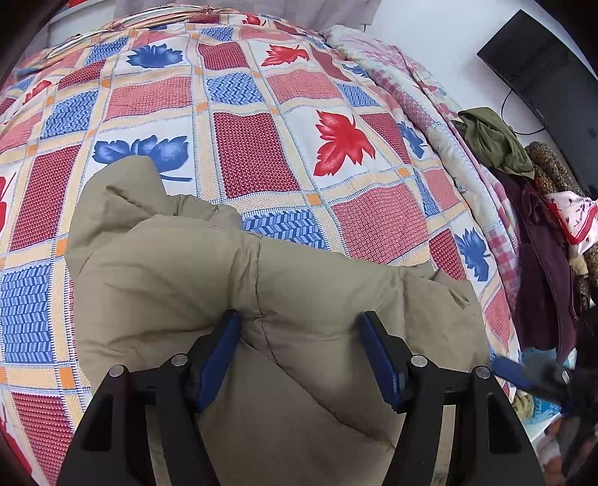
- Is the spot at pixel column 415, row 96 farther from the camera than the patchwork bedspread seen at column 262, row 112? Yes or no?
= Yes
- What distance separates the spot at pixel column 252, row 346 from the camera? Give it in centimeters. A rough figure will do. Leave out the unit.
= 13
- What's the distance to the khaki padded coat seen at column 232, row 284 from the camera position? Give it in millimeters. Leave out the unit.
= 125
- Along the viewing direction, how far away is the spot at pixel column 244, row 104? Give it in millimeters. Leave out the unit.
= 302
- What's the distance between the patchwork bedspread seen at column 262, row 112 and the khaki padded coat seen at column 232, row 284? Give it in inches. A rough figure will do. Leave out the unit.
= 12
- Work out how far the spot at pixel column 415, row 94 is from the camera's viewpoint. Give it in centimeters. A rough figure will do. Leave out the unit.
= 50
